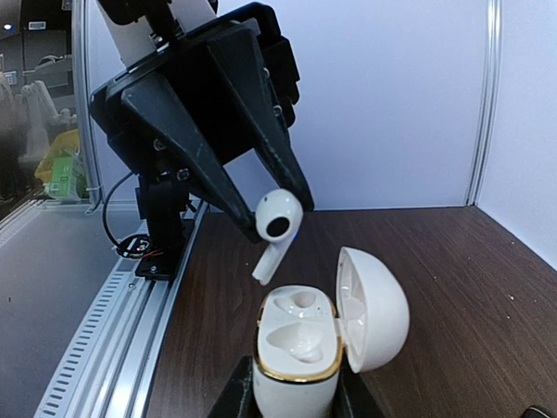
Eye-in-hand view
Input: farther from camera: point (430, 106) than point (284, 8)?
[A] No
[B] Yes
Output: B
Input: Depth ordering question: point (39, 115) in front of point (510, 172) relative to the camera?
[A] Yes
[B] No
Output: B
Input: What's the depth to point (120, 33)?
[A] 6.5 in
[B] 4.6 in
[C] 3.3 in
[D] 9.2 in
Output: B
Input: Quick one: depth of point (349, 138)?
[A] 114.6 in
[B] 71.4 in
[C] 44.5 in
[D] 27.7 in
Output: D
Input: Quick one: depth of point (61, 5)?
[A] 22.6 in
[B] 44.4 in
Output: A
